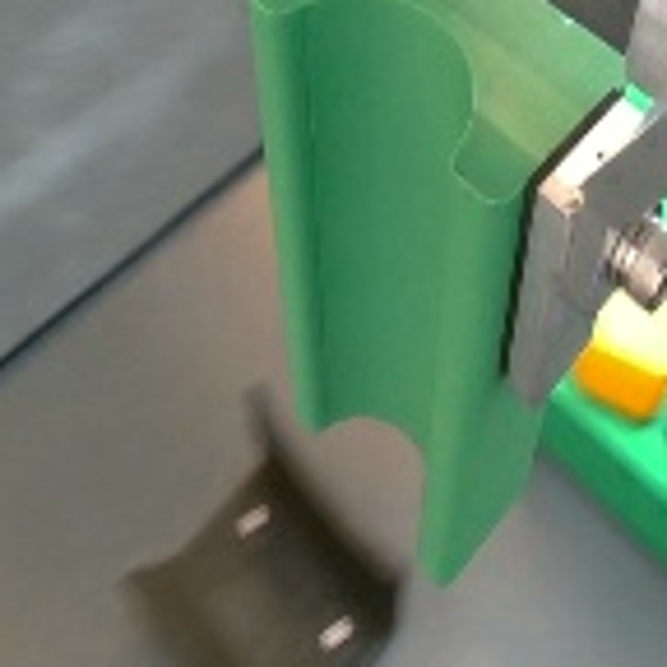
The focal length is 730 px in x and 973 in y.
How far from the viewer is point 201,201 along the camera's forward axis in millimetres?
580

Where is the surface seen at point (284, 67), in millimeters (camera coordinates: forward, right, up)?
(135, -9, 37)

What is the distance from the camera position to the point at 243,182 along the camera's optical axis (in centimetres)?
58.9

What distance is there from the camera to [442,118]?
0.129 metres

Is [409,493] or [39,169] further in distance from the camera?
[39,169]

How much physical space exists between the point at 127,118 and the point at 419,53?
0.464 m

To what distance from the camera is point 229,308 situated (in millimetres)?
537

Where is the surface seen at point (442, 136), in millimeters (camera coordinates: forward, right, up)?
(131, 20, 27)

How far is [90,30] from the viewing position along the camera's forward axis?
0.542 m

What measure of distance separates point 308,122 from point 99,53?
45.0cm

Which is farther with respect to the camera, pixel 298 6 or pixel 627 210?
pixel 298 6

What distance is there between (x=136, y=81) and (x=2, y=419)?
20.8 cm

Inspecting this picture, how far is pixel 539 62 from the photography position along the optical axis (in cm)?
11.6

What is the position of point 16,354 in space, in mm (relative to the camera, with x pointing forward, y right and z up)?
(523, -222, -11)

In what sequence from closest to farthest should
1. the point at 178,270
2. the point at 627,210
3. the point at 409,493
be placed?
1. the point at 627,210
2. the point at 409,493
3. the point at 178,270

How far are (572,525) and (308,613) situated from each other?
17.5 centimetres

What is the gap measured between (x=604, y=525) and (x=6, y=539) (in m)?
0.381

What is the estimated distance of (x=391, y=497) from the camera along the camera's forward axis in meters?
0.469

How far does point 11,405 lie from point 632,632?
0.421 meters

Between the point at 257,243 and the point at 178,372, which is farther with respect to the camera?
the point at 257,243

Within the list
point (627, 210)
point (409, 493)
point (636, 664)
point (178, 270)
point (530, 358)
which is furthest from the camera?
point (178, 270)

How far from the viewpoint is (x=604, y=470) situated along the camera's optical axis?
44.4 centimetres

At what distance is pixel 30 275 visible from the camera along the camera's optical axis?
0.523m
